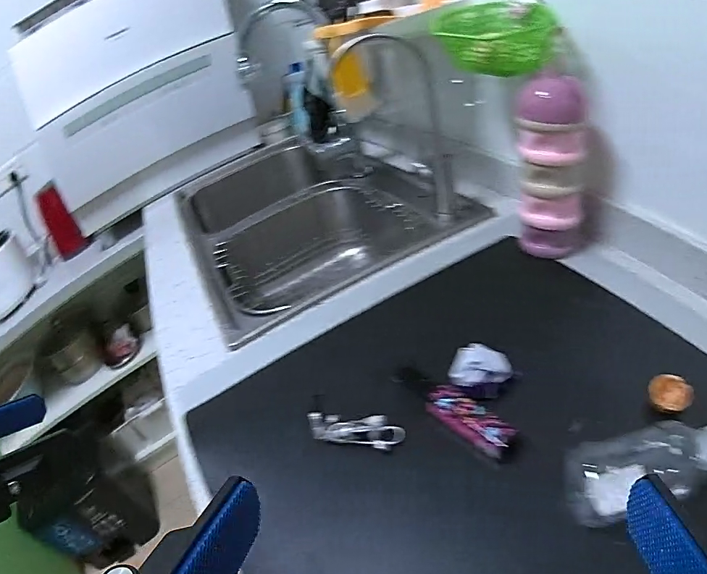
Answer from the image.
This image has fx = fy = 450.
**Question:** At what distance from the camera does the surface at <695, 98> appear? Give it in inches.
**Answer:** 12.0 in.

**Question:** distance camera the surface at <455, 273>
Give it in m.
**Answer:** 0.513 m.

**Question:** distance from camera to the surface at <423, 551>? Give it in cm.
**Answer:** 26.5 cm.

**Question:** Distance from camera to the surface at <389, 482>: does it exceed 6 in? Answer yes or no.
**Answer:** Yes.

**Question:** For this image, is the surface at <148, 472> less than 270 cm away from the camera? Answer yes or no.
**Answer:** Yes.

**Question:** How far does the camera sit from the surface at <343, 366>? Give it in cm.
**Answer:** 43.5 cm.

